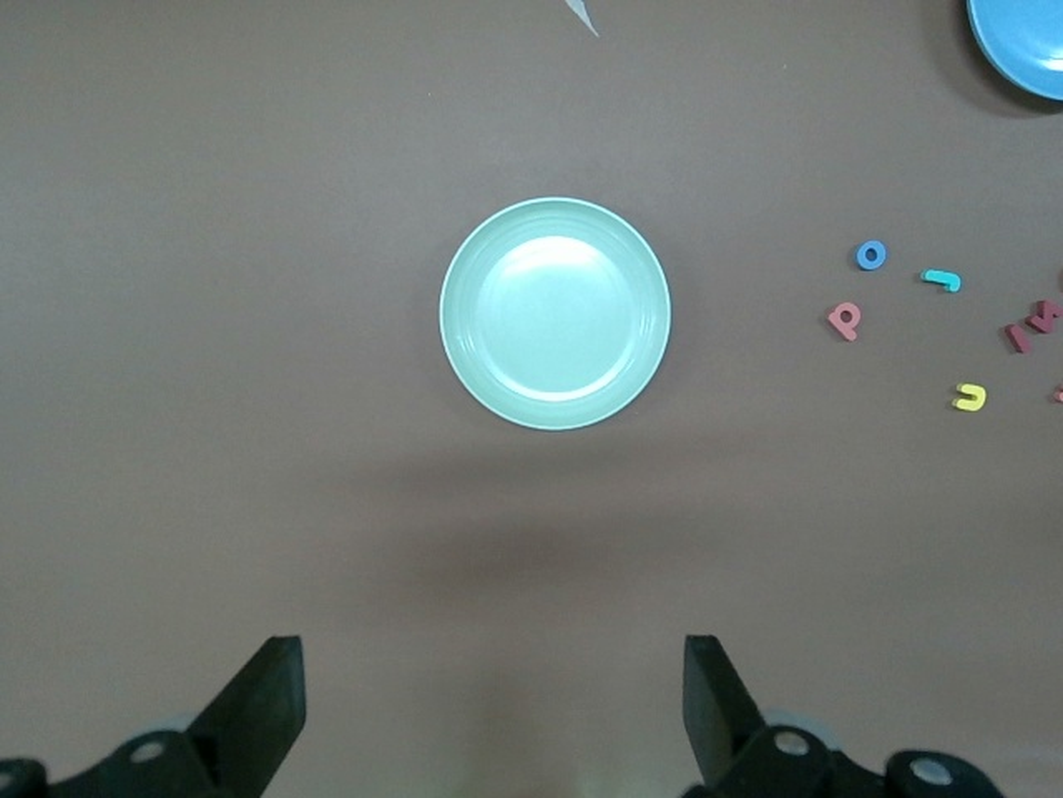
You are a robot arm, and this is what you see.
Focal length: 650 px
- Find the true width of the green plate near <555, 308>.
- 19.6 cm
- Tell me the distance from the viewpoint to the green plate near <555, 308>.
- 56.8 cm
